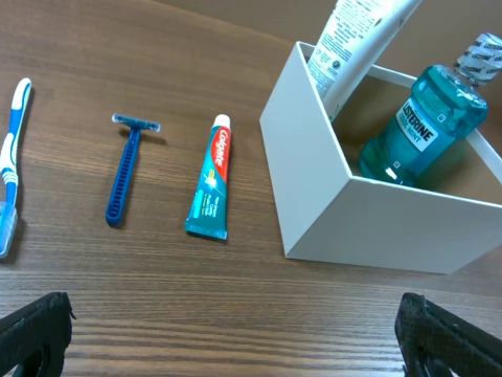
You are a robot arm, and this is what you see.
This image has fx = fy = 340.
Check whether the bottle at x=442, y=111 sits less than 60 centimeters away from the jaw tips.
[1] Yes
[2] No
[1] Yes
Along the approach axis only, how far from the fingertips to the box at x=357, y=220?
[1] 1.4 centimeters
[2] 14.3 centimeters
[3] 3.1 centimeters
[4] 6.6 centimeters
[2] 14.3 centimeters
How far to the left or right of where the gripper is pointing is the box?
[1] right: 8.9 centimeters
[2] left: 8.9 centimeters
[1] right: 8.9 centimeters
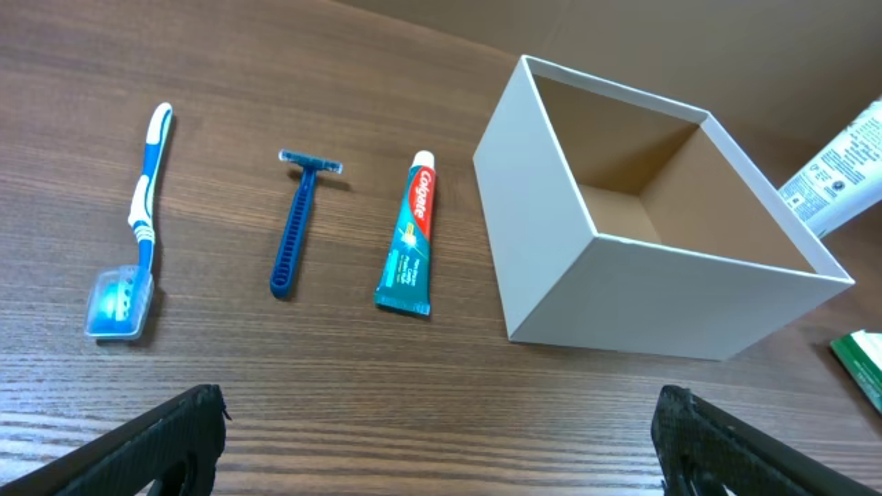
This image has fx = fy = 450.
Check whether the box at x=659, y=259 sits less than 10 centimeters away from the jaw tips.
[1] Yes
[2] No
[2] No
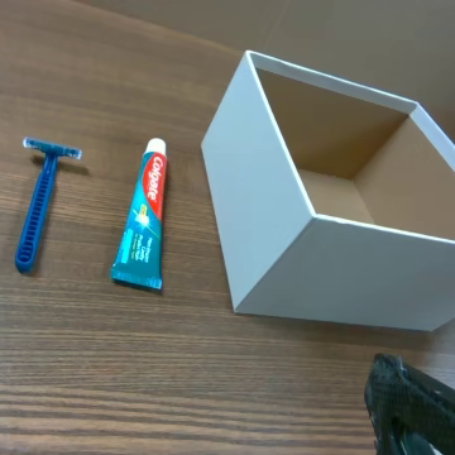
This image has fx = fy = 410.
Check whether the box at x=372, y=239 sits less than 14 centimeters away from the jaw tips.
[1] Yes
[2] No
[2] No
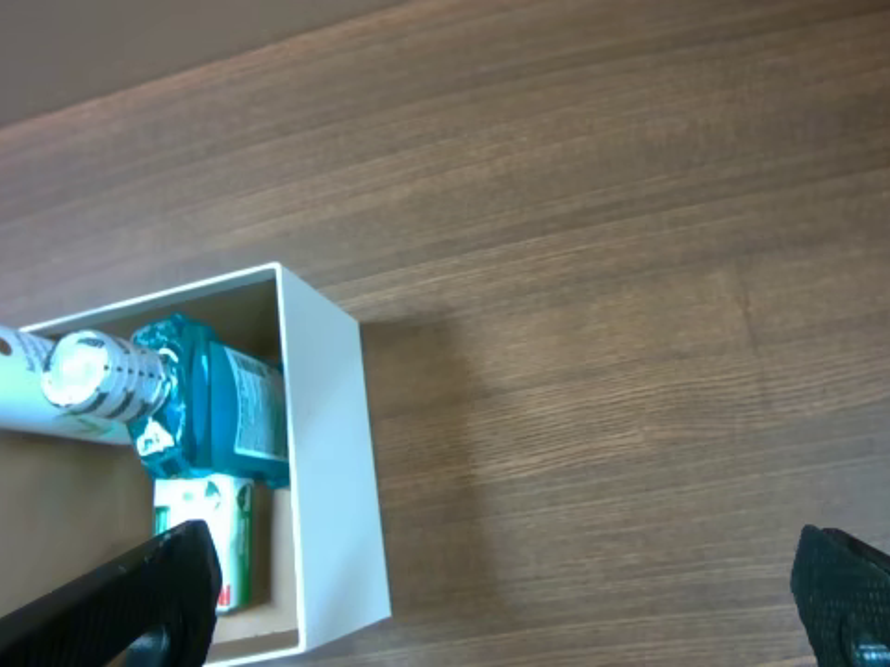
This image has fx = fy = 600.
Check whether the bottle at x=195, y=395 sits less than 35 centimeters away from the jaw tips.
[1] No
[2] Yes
[2] Yes
